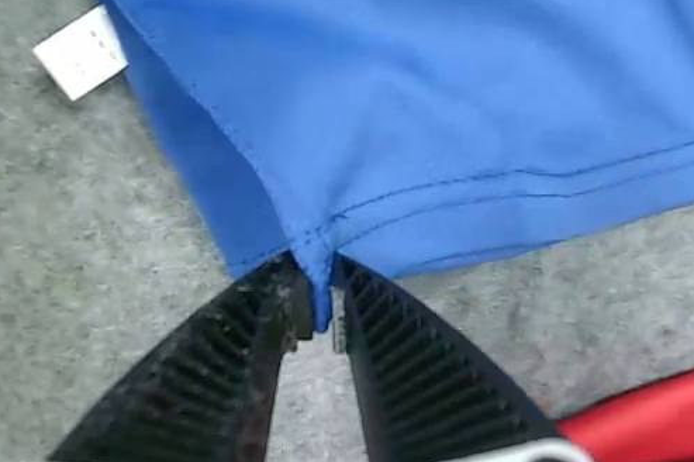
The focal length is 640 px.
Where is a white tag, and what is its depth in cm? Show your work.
Position in the image: (79, 51)
Endpoints: (51, 76), (116, 34)
Span in pixels = sqrt((116 - 51)^2 + (76 - 34)^2) = 77 px
True span: about 1.7 cm
Distance = focal length * true span / span in pixels = 640 * 1.7 / 77 = 14.1 cm
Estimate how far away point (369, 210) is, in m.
0.157
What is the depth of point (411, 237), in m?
0.162
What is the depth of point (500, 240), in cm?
16.9
